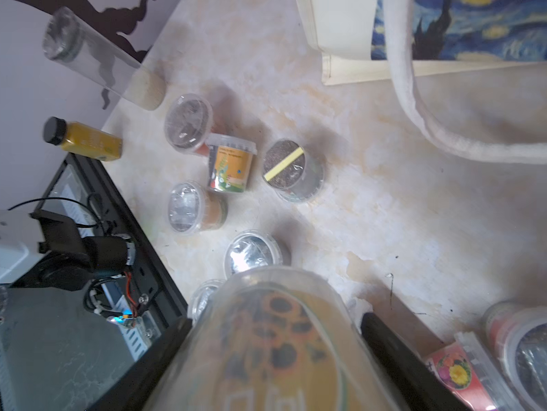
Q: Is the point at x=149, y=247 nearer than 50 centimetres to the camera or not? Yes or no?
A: yes
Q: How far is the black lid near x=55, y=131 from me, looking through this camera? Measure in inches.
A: 15.1 inches
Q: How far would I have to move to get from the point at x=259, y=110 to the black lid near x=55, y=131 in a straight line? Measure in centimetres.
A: 34.0 centimetres
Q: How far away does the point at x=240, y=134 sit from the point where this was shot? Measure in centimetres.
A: 36.3 centimetres
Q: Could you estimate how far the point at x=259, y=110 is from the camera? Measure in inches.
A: 14.0 inches
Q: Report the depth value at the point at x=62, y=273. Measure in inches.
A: 11.7 inches
